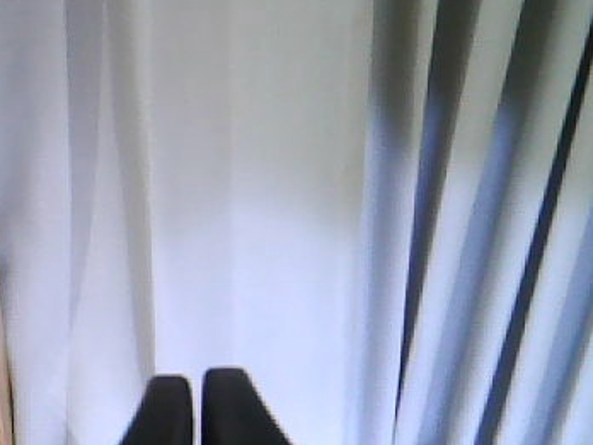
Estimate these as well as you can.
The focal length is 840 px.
So how far away from us is point (447, 433) in this picture (centimeters)? Round it.
=> ~126 cm
Camera-to-point (433, 428) range (centimeters)? Round it.
=> ~128 cm
Say which is nearer to the lens: point (72, 184) or point (443, 294).
=> point (72, 184)
Range to point (568, 24) (centimeters)? Round it.
=> ~95 cm
